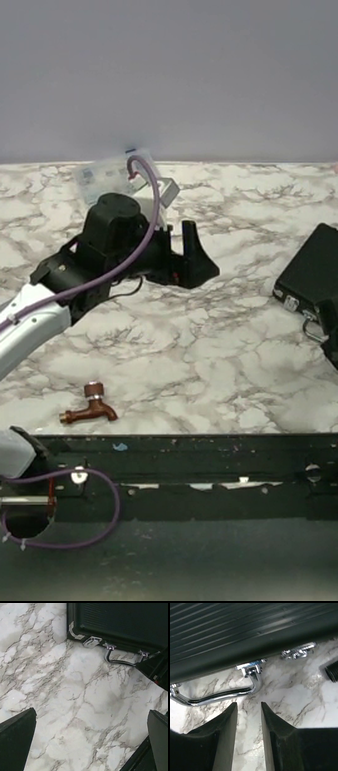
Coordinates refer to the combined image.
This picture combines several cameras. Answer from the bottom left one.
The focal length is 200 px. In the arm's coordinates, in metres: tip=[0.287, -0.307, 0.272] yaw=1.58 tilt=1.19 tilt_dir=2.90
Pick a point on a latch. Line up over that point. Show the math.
Latch: at (92, 641)
Where the gripper would land: (22, 730)
Error right in the image ≈ 0.117 m
Error up in the image ≈ 0.182 m
Image right, in the arm's axes = (cos(yaw), sin(yaw)) = (cos(1.58), sin(1.58)) = (-0.009, 1.000)
Image up, in the arm's axes = (-sin(yaw), cos(yaw)) = (-1.000, -0.009)
Move = error right × image right + error up × image up = 0.117 × (-0.009, 1.000) + 0.182 × (-1.000, -0.009) = (-0.183, 0.115) m
Goal = tip + move = (0.287, -0.307) + (-0.183, 0.115) = (0.104, -0.192) m
Distance to move = √((-0.183)² + 0.115²) = 0.216 m
Lined up already (within 0.02 m)? 0.216 ≥ 0.02, so no
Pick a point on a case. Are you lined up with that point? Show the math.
Case: at (119, 605)
Where the gripper would land: (22, 730)
Error right in the image ≈ 0.170 m
Error up in the image ≈ 0.274 m
Image right, in the arm's axes = (cos(yaw), sin(yaw)) = (cos(1.58), sin(1.58)) = (-0.009, 1.000)
Image up, in the arm's axes = (-sin(yaw), cos(yaw)) = (-1.000, -0.009)
Move = error right × image right + error up × image up = 0.170 × (-0.009, 1.000) + 0.274 × (-1.000, -0.009) = (-0.276, 0.168) m
Goal = tip + move = (0.287, -0.307) + (-0.276, 0.168) = (0.011, -0.139) m
Distance to move = √((-0.276)² + 0.168²) = 0.323 m
Lined up (within 0.02 m)? 0.323 ≥ 0.02, so no
